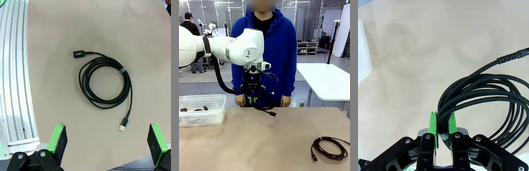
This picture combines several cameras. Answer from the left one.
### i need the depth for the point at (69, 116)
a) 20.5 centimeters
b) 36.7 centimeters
b

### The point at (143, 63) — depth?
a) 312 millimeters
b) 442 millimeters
b

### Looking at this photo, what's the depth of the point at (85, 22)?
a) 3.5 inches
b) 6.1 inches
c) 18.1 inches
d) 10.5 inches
c

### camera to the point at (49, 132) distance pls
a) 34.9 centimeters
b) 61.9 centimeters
a

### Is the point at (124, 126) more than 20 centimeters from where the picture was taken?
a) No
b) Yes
b

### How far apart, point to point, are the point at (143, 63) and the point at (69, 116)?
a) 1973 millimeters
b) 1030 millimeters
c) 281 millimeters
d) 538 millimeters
c

